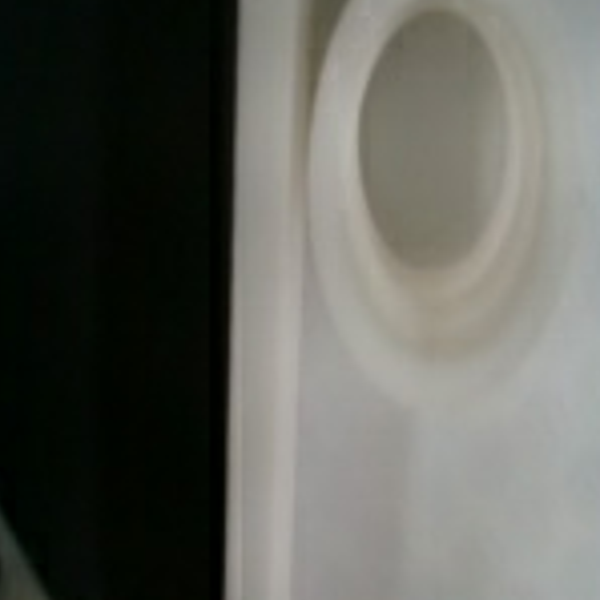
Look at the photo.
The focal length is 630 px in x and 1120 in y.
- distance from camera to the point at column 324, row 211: 0.103 meters
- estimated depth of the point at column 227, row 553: 0.115 meters
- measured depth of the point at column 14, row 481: 0.110 meters
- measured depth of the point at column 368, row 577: 0.116 meters
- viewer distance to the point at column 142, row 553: 0.114 meters
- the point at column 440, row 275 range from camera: 0.108 meters
